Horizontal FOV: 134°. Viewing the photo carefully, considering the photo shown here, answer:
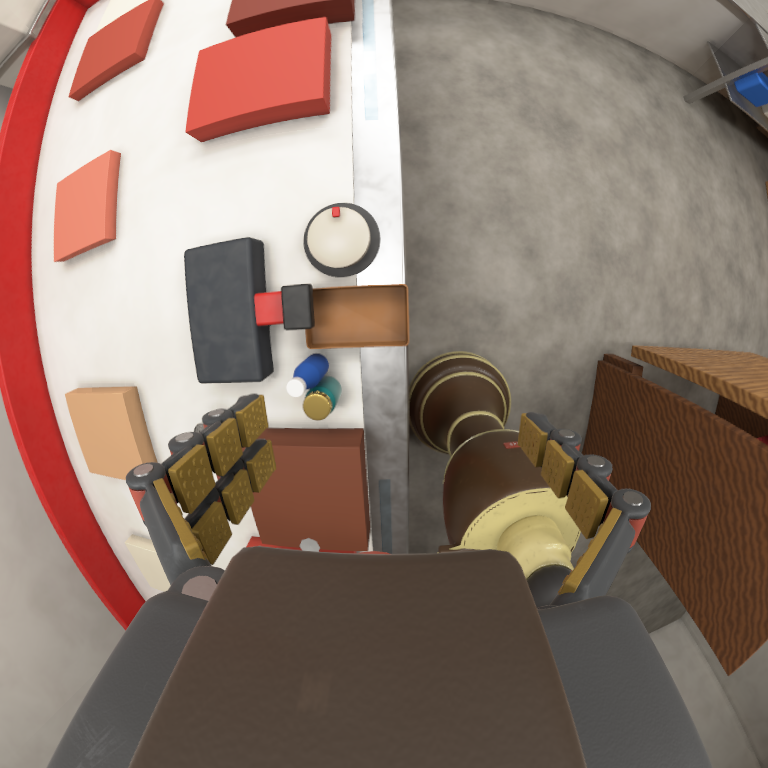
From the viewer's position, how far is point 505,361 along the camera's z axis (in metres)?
1.685

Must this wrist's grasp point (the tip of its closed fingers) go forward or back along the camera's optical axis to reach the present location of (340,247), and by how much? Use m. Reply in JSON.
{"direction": "forward", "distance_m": 0.459}

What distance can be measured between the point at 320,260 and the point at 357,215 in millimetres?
121

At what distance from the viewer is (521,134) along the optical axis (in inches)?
51.45

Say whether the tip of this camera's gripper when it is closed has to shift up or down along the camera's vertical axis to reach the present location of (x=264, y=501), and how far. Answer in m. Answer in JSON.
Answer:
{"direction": "down", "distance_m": 0.270}

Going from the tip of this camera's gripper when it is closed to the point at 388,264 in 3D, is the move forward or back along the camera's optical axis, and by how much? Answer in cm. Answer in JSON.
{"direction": "forward", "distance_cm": 52.5}

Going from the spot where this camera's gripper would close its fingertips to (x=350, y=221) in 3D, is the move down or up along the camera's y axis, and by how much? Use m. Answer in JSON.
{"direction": "up", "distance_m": 0.354}

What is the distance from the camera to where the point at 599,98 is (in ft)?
3.800

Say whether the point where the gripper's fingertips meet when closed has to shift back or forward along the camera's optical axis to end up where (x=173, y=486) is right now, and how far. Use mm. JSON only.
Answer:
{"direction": "back", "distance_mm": 76}

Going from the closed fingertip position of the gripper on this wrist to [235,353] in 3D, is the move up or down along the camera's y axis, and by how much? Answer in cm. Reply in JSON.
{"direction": "up", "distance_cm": 9.2}

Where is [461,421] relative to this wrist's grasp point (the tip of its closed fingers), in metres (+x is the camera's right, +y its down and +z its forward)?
(0.295, 0.121, 1.081)

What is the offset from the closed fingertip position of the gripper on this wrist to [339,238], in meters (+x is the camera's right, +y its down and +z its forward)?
(-0.095, -0.320, 0.453)

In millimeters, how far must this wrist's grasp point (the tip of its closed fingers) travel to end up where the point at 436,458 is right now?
1776

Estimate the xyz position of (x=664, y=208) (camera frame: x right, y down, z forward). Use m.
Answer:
(1.781, -1.114, 1.337)

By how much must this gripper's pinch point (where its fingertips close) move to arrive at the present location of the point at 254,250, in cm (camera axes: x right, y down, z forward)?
(-28.0, -30.8, 45.6)

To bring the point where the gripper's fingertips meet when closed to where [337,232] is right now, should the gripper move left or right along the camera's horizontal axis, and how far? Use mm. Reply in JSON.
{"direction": "left", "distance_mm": 99}

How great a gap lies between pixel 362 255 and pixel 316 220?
0.124 metres

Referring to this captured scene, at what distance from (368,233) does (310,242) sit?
0.121 metres

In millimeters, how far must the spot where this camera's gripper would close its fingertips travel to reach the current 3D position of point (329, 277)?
597

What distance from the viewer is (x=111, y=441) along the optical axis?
2.533 feet
